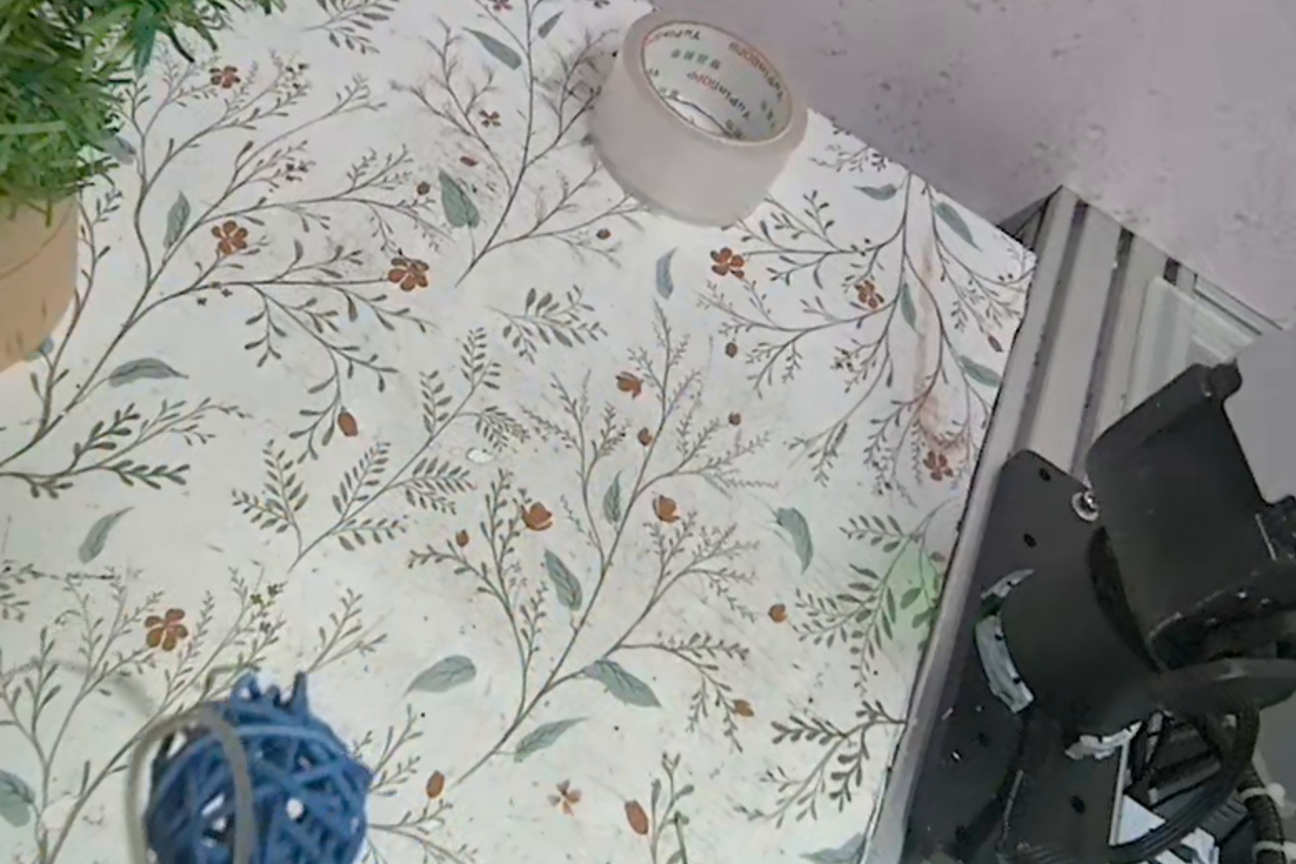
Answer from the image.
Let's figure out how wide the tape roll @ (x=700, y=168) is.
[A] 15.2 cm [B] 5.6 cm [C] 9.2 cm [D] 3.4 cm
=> C
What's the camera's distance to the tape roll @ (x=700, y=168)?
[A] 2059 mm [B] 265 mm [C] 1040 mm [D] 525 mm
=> D
